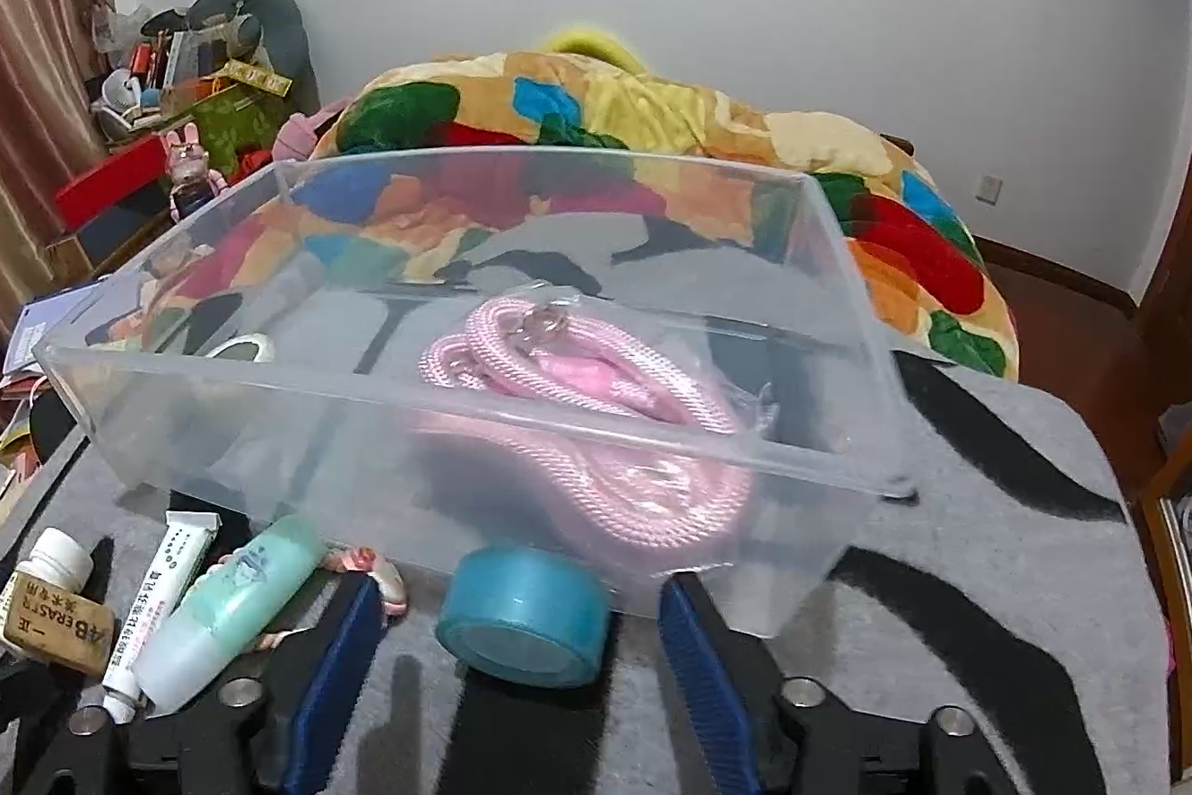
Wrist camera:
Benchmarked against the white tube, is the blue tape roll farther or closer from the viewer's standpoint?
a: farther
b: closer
b
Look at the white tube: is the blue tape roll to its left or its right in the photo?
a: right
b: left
a
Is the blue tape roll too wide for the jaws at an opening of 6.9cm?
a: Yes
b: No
b
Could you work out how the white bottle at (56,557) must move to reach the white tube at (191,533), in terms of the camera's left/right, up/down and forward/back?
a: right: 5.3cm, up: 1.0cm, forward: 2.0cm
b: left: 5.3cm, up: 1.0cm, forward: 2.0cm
a
